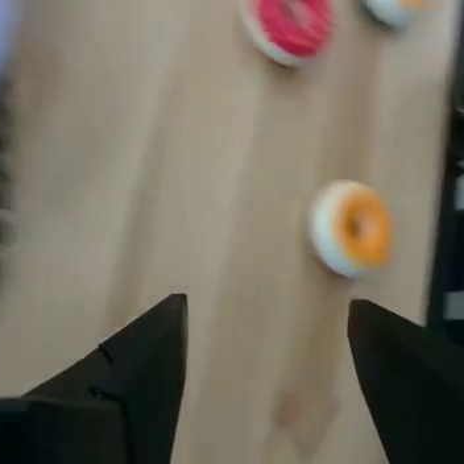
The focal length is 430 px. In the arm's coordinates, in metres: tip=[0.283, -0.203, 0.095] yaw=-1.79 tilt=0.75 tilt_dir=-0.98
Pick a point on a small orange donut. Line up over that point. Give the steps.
Small orange donut: pixel (351, 227)
Spot straight below the gripper: (152, 315)
Error right in the picture ≈ 0.095 m
Error up in the picture ≈ 0.044 m
Picture right, in the arm's axes = (cos(yaw), sin(yaw)) = (cos(-1.79), sin(-1.79)) = (-0.217, -0.976)
Picture up, in the arm's axes = (-sin(yaw), cos(yaw)) = (0.976, -0.217)
Move = error right × picture right + error up × picture up = 0.095 × (-0.217, -0.976) + 0.044 × (0.976, -0.217) = (0.022, -0.102) m
Goal = tip + move = (0.283, -0.203) + (0.022, -0.102) = (0.305, -0.305) m
Length of the move = √(0.022² + (-0.102)²) = 0.104 m
Lined up to begin with (within 0.02 m)? 0.104 ≥ 0.02, so no
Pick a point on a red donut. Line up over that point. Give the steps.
Red donut: pixel (290, 27)
Spot straight below the gripper: (152, 315)
Error right in the picture ≈ 0.055 m
Error up in the picture ≈ 0.138 m
Picture right, in the arm's axes = (cos(yaw), sin(yaw)) = (cos(-1.79), sin(-1.79)) = (-0.217, -0.976)
Picture up, in the arm's axes = (-sin(yaw), cos(yaw)) = (0.976, -0.217)
Move = error right × picture right + error up × picture up = 0.055 × (-0.217, -0.976) + 0.138 × (0.976, -0.217) = (0.123, -0.084) m
Goal = tip + move = (0.283, -0.203) + (0.123, -0.084) = (0.406, -0.287) m
Length of the move = √(0.123² + (-0.084)²) = 0.149 m
Lined up to begin with (within 0.02 m)? 0.149 ≥ 0.02, so no
